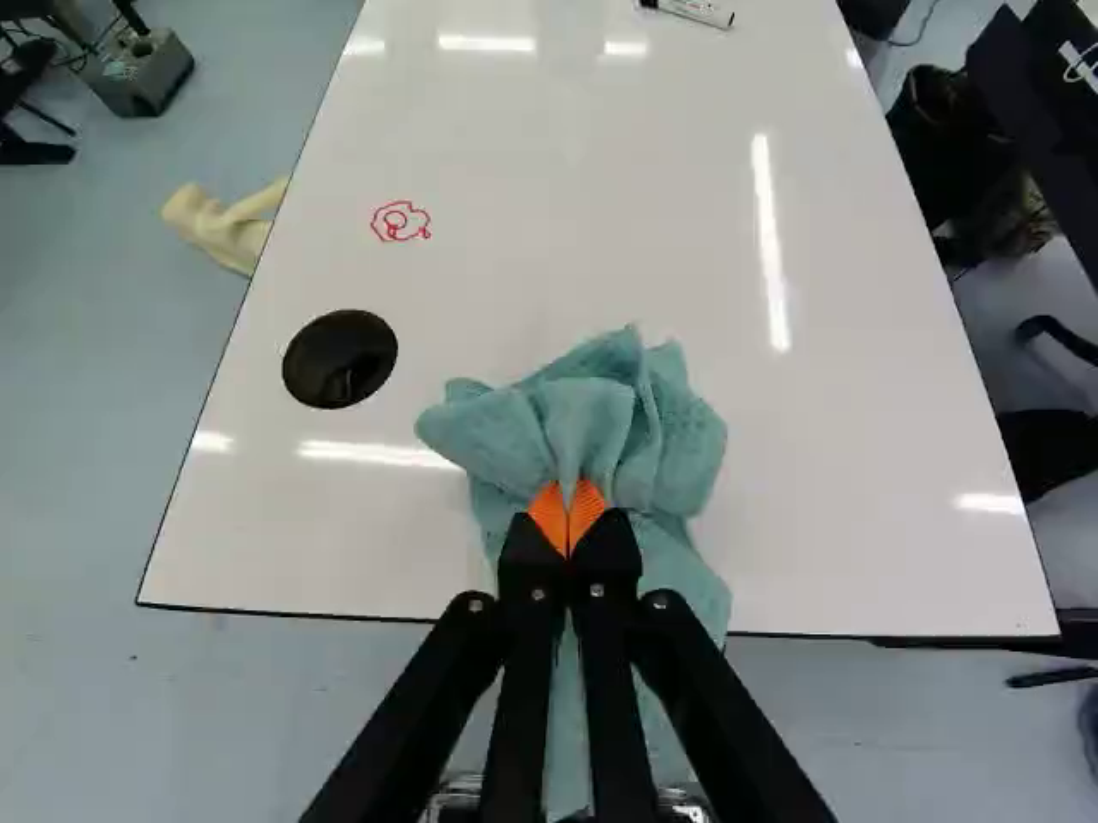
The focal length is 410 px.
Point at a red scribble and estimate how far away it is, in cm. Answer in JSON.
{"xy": [398, 222], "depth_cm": 37.3}
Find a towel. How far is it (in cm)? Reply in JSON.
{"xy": [611, 415], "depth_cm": 18.6}
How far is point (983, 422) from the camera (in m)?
0.301
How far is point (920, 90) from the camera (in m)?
1.041
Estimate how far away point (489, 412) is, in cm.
19.2
